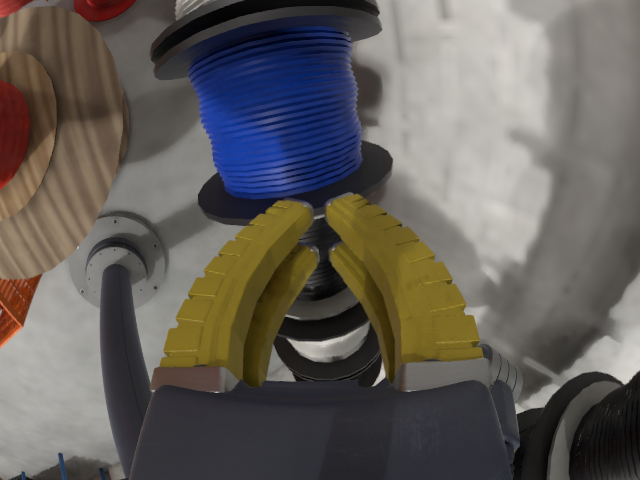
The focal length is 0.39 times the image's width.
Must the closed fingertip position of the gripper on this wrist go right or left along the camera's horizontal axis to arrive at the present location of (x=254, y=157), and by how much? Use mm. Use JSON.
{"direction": "left", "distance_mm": 60}

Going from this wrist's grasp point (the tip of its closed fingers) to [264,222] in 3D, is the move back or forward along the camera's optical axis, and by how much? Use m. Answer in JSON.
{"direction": "back", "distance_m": 0.029}

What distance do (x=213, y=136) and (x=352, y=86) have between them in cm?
14.9

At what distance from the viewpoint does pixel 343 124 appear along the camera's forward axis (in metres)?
0.221

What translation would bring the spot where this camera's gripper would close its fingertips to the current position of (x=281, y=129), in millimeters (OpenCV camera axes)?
(-34, -90, 50)

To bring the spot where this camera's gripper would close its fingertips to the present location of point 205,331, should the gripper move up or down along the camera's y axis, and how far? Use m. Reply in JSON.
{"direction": "down", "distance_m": 0.033}

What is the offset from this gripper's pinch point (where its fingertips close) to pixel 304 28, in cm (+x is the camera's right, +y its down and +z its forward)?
(-1.4, -16.7, 0.3)

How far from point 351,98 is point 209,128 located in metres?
0.142

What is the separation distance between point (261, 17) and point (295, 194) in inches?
6.19

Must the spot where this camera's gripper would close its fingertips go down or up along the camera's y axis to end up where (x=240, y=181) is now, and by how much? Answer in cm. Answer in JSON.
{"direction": "up", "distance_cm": 5.3}

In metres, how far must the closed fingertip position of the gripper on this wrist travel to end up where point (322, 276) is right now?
0.186

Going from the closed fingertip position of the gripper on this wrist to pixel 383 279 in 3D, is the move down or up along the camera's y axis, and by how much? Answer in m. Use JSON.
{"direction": "down", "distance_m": 0.019}

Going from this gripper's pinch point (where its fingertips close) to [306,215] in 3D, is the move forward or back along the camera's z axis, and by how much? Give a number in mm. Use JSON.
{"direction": "back", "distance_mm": 18}

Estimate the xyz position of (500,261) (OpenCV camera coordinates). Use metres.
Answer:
(0.298, 0.035, 0.334)

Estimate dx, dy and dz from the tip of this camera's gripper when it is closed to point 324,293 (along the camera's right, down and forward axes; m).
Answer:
(0.006, 0.081, 0.204)

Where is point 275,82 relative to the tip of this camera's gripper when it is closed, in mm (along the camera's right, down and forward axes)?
(-37, -122, 24)

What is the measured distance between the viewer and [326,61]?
0.177 m

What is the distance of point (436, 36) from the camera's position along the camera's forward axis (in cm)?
23.1

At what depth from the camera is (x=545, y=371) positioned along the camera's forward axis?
310 mm

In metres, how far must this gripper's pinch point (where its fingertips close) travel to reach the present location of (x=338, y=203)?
0.026
